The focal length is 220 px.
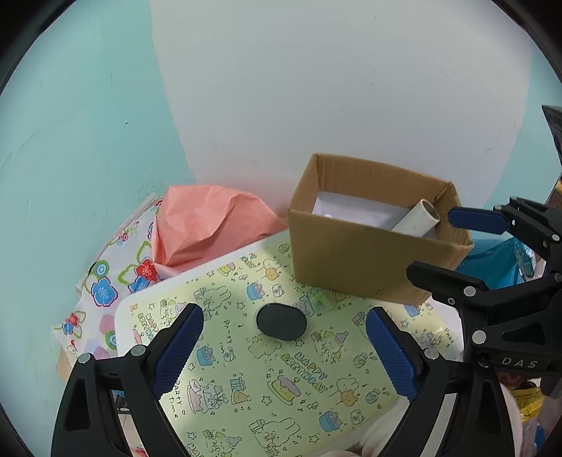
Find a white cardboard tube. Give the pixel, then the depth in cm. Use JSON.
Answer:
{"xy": [418, 219], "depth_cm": 26.8}

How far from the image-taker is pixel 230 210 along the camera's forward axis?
1.334ft

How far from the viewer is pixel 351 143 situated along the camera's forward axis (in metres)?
0.351

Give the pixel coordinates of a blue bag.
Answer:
(499, 260)

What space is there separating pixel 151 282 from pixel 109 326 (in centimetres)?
14.5

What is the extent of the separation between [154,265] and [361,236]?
39.5cm

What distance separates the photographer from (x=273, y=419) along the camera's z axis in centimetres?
21.5

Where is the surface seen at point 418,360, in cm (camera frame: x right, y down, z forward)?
(5.2, 4.5, 6.1)

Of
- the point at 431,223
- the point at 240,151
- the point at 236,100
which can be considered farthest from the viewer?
the point at 240,151

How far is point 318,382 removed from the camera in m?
0.247

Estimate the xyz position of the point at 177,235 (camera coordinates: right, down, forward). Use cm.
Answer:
(-19.1, -1.1, 36.1)

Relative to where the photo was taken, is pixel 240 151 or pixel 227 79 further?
pixel 240 151

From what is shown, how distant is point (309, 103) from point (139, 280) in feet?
1.605

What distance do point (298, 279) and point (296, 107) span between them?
0.976 ft

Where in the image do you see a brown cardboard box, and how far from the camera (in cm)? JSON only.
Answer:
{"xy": [354, 257], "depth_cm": 25.3}

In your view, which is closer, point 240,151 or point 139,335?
point 139,335

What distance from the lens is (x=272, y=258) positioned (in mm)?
382

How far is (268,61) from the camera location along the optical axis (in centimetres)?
26.6

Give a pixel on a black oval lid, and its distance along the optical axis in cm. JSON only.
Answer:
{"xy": [281, 321], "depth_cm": 29.2}

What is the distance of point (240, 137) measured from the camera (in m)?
0.397

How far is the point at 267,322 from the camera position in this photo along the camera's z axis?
29.3 centimetres

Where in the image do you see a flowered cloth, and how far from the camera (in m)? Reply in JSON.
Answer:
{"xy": [116, 277], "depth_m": 0.386}
